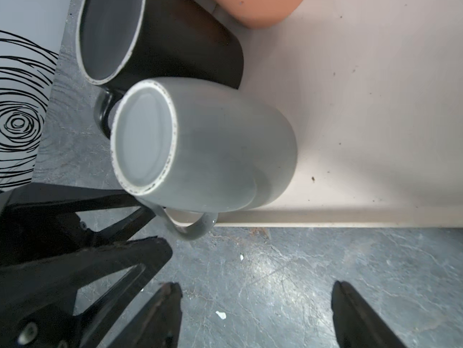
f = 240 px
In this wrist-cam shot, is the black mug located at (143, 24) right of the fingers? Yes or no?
no
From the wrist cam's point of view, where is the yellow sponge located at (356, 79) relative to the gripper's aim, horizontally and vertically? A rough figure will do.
There isn't a yellow sponge in this view.
